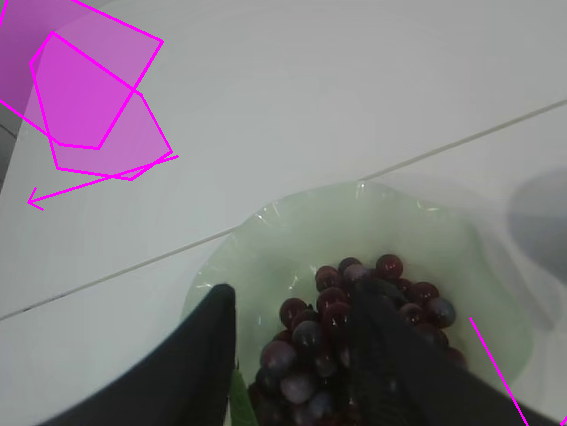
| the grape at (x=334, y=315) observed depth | 23.3 cm |
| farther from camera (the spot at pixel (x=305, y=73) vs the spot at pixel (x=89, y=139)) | the spot at pixel (x=89, y=139) |
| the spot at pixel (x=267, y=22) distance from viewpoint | 58.0 cm |
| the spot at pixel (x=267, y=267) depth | 34.0 cm |
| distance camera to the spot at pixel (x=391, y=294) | 27.5 cm |
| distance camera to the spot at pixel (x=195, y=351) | 8.4 cm |
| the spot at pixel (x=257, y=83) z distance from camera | 51.6 cm |
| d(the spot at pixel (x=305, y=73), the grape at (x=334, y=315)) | 33.1 cm |
